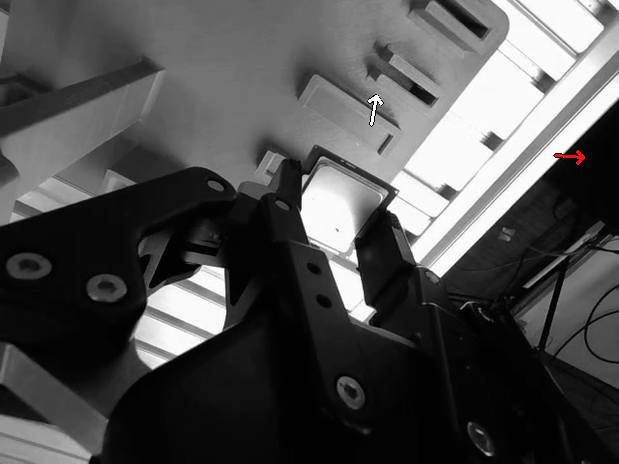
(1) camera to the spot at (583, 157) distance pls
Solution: roughly 1083 millimetres
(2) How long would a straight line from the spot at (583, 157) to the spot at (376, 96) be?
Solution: roughly 1161 millimetres
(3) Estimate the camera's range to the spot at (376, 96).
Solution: roughly 209 millimetres
